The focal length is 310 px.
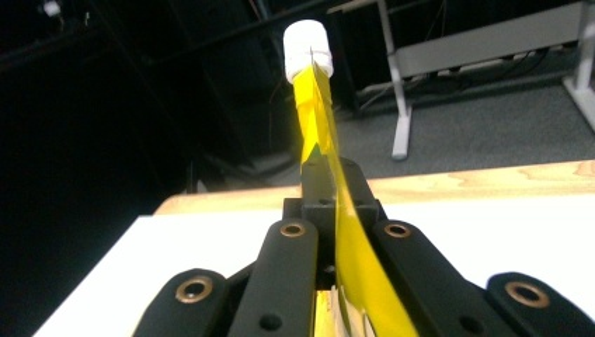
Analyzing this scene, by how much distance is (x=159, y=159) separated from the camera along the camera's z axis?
1389mm

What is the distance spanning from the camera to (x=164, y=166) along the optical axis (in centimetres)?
141.5

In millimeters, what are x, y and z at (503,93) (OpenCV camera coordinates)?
(1071, -388, 1573)

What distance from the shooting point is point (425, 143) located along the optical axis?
1.47 meters

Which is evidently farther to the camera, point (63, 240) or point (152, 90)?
point (152, 90)

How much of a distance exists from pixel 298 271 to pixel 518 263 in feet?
0.98

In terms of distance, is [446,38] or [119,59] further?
[446,38]

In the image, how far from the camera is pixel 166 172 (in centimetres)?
141.8

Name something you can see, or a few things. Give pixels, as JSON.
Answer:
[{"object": "cap", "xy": [306, 40]}]

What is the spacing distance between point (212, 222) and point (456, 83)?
1.80 metres

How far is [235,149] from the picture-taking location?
1.57 m

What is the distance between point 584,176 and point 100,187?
1332 mm

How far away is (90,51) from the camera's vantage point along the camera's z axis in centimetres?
116.2

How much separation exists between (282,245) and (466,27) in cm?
185.3

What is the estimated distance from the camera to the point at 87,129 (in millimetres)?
1124

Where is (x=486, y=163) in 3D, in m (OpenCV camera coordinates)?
(0.773, -0.018, 1.238)

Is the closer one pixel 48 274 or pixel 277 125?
pixel 48 274

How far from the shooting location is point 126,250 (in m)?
0.51
